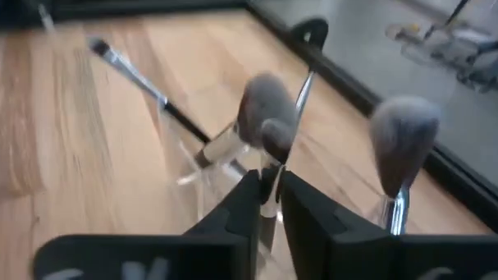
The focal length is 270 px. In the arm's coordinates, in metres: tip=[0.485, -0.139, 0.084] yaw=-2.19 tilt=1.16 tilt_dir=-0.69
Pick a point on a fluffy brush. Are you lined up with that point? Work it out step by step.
Fluffy brush: pixel (264, 107)
Where the gripper would land if it went straight down: (270, 177)
Gap right in the image ≈ -0.007 m
Gap up in the image ≈ 0.013 m
Image right, in the arm's axes = (cos(yaw), sin(yaw)) = (cos(-2.19), sin(-2.19)) = (-0.580, -0.814)
Image up, in the arm's axes = (-sin(yaw), cos(yaw)) = (0.814, -0.580)
Move = gap right × image right + gap up × image up = -0.007 × (-0.580, -0.814) + 0.013 × (0.814, -0.580) = (0.015, -0.002) m
New position = tip + move = (0.485, -0.139) + (0.015, -0.002) = (0.500, -0.141) m
Distance to move = √(0.015² + (-0.002)²) = 0.015 m
Lined up (within 0.02 m)? 0.015 < 0.02, so yes
